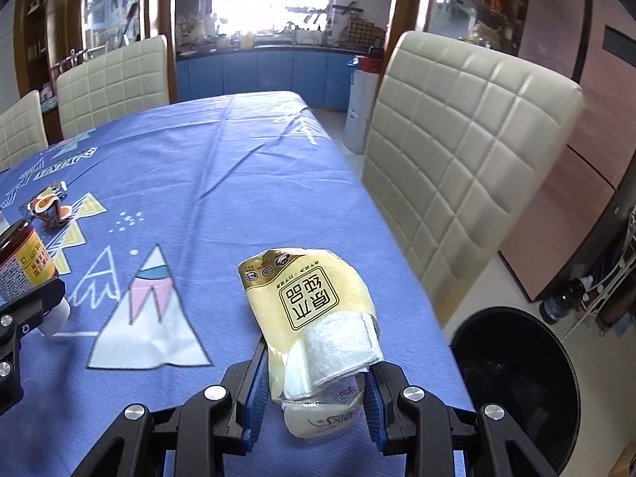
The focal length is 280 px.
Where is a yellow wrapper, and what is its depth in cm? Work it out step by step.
Location: (291, 288)
Endpoints: (260, 327), (370, 299)
Size in the image = √((370 − 260)² + (327 − 299)²) = 114 px
Real size ≈ 4.7 cm
Distance from the camera = focal length × real size / size in the image = 280 × 4.7 / 114 = 11.5 cm
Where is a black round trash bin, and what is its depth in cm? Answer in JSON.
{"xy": [513, 364], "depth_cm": 28.4}
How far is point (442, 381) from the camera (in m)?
0.14
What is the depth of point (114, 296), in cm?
15.4
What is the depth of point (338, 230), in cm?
20.9
